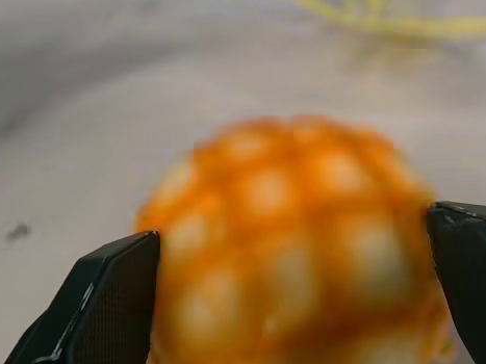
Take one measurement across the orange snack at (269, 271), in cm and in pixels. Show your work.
Physical span ~ 6.1 cm
Opposite edges: (158, 284), (430, 253)
Span in the image = sqrt((430 - 158)**2 + (284 - 253)**2) = 274 px
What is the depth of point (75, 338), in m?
0.062
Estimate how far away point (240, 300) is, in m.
0.080
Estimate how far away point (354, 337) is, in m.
0.079
